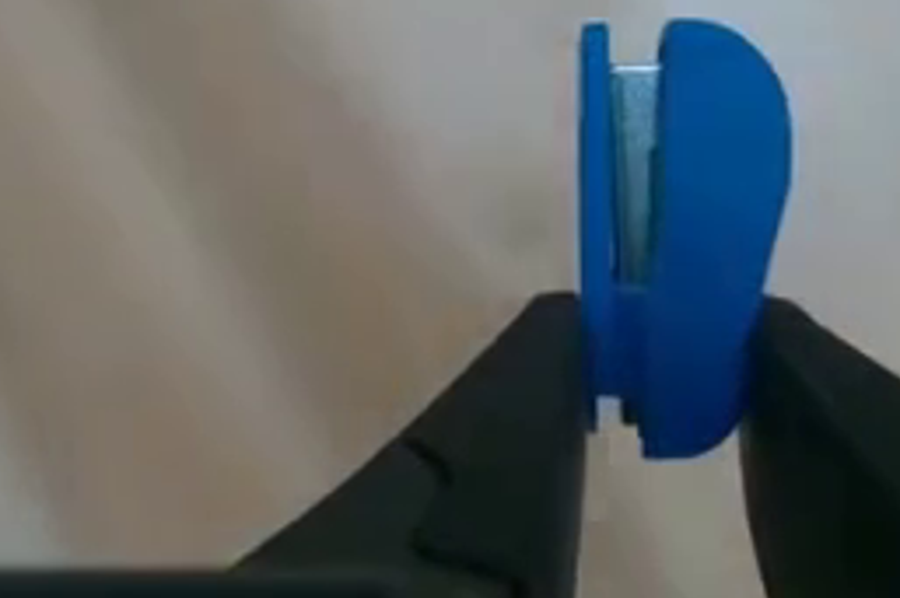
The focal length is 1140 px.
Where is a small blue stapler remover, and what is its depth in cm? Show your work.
Pixel: (677, 232)
Opposite edges: (684, 19), (684, 456)
Size in pixels = 456 − 19 = 437 px
Actual size ≈ 3.9 cm
Distance = focal length × actual size ÷ size in pixels = 1140 × 3.9 ÷ 437 = 10.2 cm
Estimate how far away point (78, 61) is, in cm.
19.2
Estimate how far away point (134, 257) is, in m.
0.190
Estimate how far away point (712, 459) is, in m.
0.187
